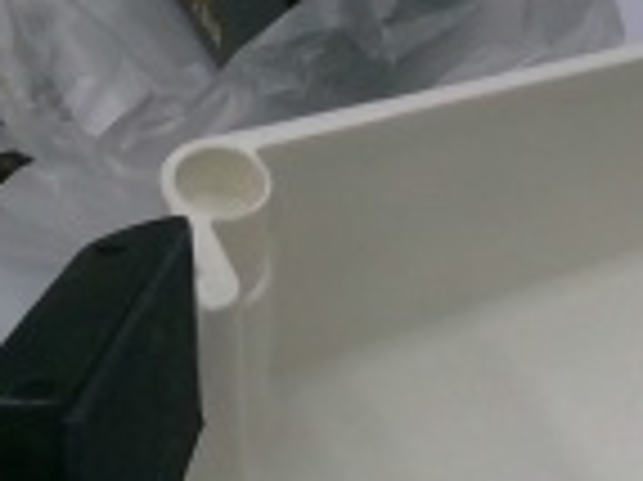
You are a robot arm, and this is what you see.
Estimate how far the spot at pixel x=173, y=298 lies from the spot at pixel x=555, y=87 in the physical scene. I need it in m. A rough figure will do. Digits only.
0.14
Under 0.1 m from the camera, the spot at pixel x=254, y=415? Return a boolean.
False
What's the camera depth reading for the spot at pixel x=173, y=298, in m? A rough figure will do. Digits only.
0.09
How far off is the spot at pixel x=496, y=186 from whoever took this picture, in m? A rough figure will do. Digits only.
0.22
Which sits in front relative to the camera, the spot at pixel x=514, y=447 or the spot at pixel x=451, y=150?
spot at pixel x=451, y=150
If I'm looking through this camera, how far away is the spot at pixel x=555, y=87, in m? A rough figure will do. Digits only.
0.20
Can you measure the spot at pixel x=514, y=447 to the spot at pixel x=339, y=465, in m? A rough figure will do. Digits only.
0.04
